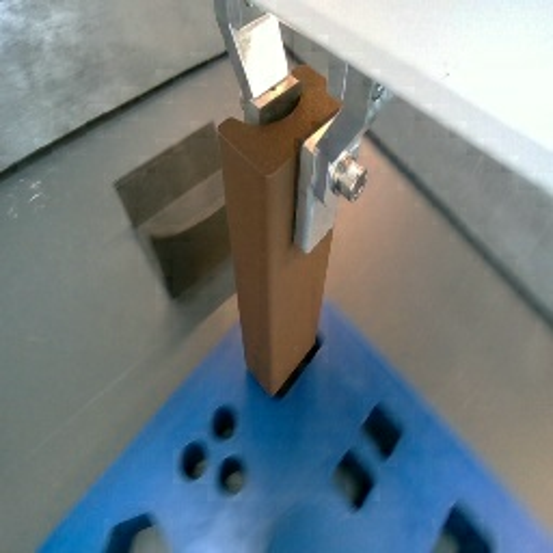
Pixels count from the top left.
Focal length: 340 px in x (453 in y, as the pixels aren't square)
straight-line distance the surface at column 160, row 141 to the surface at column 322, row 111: 337 mm
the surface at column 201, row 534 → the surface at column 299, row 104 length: 192 mm
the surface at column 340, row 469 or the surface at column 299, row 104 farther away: the surface at column 340, row 469
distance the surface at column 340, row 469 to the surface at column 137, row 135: 369 mm
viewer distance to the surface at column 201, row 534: 206 mm
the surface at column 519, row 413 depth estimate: 289 mm
